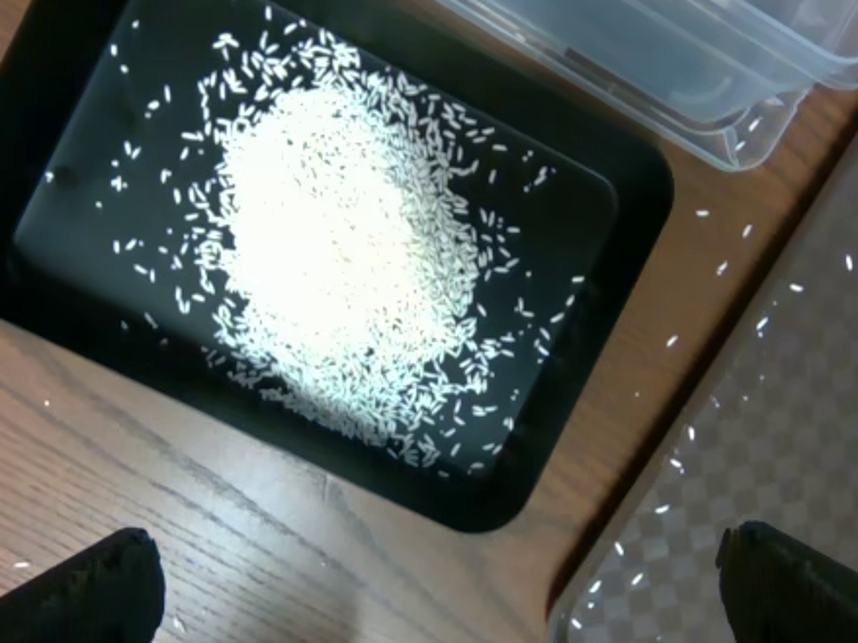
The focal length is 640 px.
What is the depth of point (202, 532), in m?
0.303
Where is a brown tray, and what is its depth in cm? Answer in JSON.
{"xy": [833, 452], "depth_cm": 32.0}
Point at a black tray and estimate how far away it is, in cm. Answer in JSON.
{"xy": [22, 258], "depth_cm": 28.8}
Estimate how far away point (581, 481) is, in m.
0.315
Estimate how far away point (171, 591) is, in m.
0.303
